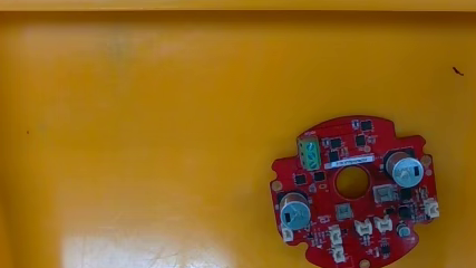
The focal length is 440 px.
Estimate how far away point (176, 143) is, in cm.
24.7
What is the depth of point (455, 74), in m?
0.235
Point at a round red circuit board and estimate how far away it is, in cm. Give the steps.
Pixel: (307, 197)
Edge pixels: (274, 206), (435, 181)
Size in the image = √((435 − 274)² + (206 − 181)²) = 163 px
Real size ≈ 9.2 cm
Depth = focal length × real size ÷ size in the image = 440 × 9.2 ÷ 163 = 24.8 cm
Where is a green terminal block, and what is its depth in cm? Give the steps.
Pixel: (309, 150)
Edge pixels: (307, 136), (311, 170)
Size in the image = √((311 − 307)² + (170 − 136)²) = 34 px
Real size ≈ 1.8 cm
Depth = focal length × real size ÷ size in the image = 440 × 1.8 ÷ 34 = 23.3 cm
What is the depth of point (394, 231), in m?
0.248
